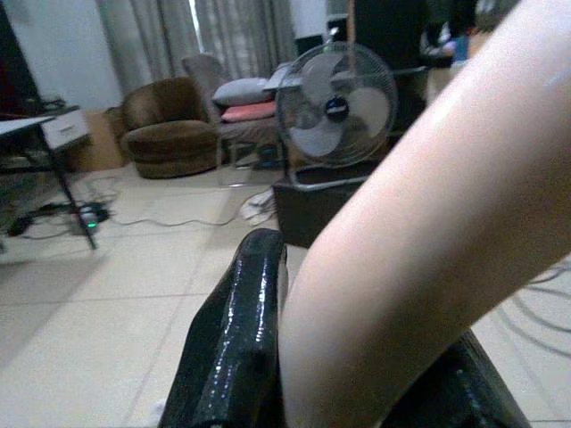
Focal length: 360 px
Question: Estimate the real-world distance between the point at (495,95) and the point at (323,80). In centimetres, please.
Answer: 120.3 centimetres

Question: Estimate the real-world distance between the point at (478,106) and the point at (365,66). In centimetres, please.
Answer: 122.6 centimetres

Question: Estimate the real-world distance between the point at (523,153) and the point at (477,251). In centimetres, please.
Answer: 1.9 centimetres

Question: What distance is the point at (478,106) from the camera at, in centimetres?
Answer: 6.2 centimetres

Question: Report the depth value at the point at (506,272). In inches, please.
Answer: 2.9 inches

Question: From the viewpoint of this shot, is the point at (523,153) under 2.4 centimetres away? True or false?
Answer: false

